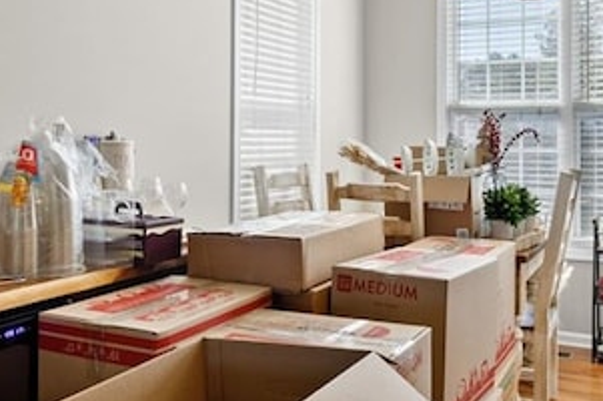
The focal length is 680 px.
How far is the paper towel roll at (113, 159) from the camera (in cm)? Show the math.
Opposite edges: (116, 134), (116, 189)
Physical span ≈ 19.7 cm
Span in the image = 189 - 134 = 55 px
Distance = focal length × physical span / span in the image = 680 × 19.7 / 55 = 243.6 cm
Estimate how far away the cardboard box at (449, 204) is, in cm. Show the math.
Opposite edges: (408, 205), (482, 205)
Physical span ≈ 28.2 cm
Span in the image = 482 - 408 = 74 px
Distance = focal length × physical span / span in the image = 680 × 28.2 / 74 = 259.1 cm
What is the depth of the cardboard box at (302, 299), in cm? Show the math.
Opposite edges: (272, 295), (331, 297)
Physical span ≈ 15.0 cm
Span in the image = √((331 - 272)² + (297 - 295)²) = 59 px
Distance = focal length × physical span / span in the image = 680 × 15.0 / 59 = 172.9 cm
